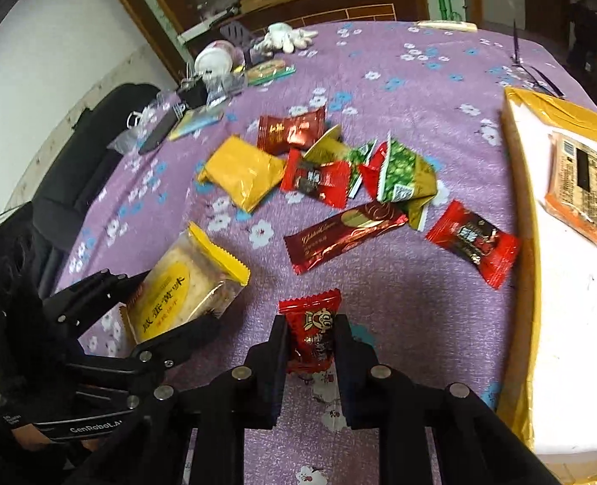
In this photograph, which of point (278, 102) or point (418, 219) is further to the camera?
point (278, 102)

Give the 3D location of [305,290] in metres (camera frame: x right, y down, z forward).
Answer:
(0.005, 0.033, 0.176)

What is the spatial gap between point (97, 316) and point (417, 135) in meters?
0.312

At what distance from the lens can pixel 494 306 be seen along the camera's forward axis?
124mm

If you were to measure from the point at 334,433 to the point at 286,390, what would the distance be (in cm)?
4.1

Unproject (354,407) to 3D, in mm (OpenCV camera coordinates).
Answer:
(16, 49, 64)

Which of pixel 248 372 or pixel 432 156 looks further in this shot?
pixel 432 156

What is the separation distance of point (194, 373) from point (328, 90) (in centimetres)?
35.3

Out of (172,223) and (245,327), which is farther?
(172,223)

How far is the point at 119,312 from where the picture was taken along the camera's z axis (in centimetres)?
23.0

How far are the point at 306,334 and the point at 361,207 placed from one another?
10.6 centimetres

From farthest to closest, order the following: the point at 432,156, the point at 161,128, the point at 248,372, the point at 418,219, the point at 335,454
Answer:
the point at 161,128
the point at 432,156
the point at 418,219
the point at 335,454
the point at 248,372

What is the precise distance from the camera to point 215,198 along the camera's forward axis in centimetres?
24.5

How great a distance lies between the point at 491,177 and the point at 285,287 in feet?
0.626

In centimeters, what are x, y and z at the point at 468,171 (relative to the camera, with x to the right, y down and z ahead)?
(14.1, -6.1, 17.7)

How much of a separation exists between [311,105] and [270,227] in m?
0.179

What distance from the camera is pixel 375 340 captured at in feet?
0.468

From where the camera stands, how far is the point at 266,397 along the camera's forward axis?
2.74 inches

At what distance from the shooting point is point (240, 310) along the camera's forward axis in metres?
0.184

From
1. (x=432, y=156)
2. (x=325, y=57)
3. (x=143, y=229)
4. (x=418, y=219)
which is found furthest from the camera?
(x=325, y=57)

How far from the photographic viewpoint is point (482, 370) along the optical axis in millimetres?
108

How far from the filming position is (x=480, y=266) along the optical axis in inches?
5.31

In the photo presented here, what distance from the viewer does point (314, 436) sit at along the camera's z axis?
0.403 ft
